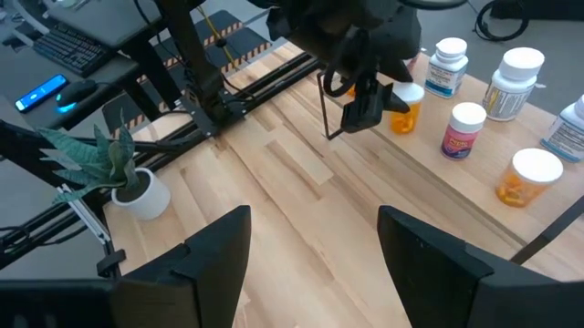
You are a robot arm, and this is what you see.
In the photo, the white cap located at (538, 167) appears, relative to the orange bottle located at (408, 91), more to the right.
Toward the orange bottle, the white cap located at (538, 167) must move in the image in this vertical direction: up.
